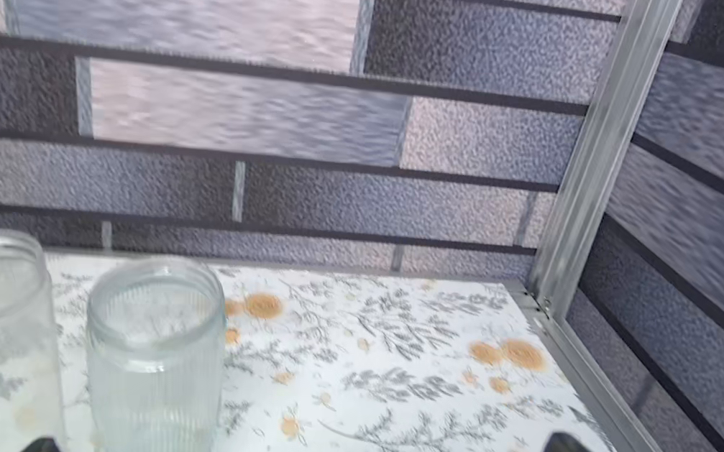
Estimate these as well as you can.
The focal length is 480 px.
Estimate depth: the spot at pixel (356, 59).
About 517mm from the camera.

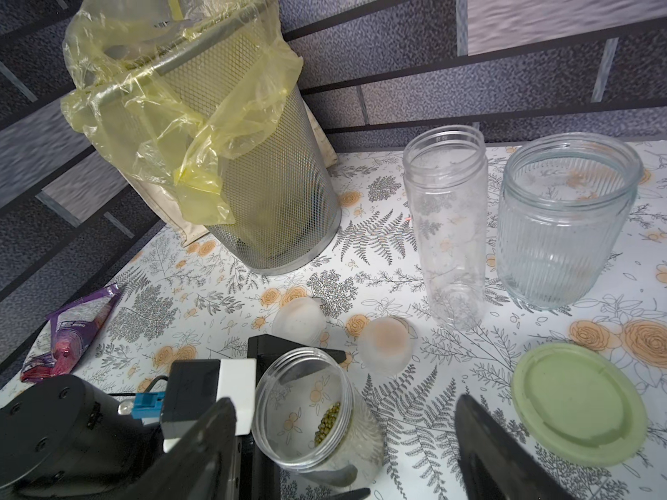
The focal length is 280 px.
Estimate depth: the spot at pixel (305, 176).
About 365mm from the camera.

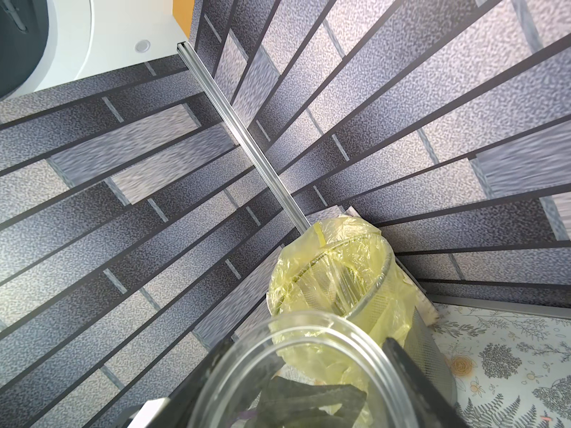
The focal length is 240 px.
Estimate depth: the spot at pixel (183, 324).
About 671mm from the camera.

